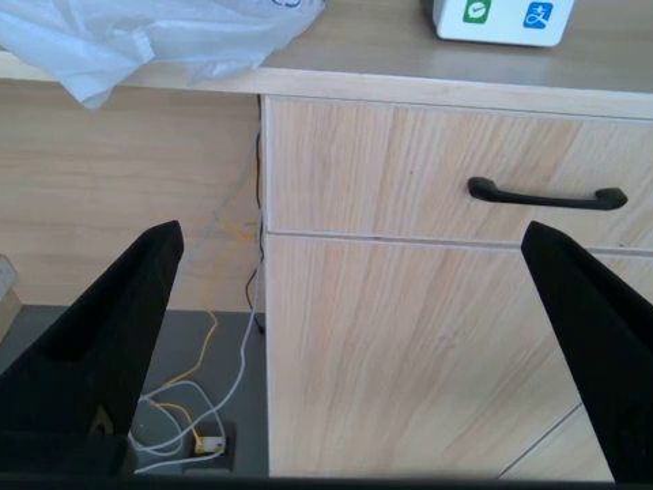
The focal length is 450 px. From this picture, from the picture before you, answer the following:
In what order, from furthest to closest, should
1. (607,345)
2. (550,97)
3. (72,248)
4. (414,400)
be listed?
(72,248)
(414,400)
(550,97)
(607,345)

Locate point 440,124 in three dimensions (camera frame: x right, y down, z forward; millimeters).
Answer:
(78, -81, 310)

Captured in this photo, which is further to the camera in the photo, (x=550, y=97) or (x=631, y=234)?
(x=631, y=234)

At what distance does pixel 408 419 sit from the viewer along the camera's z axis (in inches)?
26.71

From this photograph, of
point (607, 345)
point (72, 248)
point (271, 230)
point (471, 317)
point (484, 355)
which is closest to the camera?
point (607, 345)

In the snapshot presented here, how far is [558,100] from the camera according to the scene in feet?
0.982

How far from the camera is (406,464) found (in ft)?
2.703

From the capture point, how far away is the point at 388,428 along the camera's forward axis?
697 millimetres

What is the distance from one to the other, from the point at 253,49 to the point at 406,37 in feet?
0.414

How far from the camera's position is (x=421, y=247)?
400 millimetres

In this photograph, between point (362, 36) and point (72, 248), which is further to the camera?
point (72, 248)

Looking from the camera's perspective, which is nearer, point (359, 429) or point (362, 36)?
point (362, 36)

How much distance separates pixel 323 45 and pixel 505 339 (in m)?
0.387

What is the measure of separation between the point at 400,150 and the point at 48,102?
0.764 metres

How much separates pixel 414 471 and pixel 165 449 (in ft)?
1.852

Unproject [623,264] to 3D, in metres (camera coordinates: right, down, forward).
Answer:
(0.283, 0.019, 0.430)

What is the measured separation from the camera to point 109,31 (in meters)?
0.246

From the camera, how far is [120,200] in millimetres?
979

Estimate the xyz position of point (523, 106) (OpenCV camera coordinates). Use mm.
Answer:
(131, -91, 302)

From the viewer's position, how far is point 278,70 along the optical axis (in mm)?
274

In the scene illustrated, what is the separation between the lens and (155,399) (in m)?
1.089

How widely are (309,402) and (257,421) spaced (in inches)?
20.21

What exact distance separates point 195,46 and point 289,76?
0.057 metres
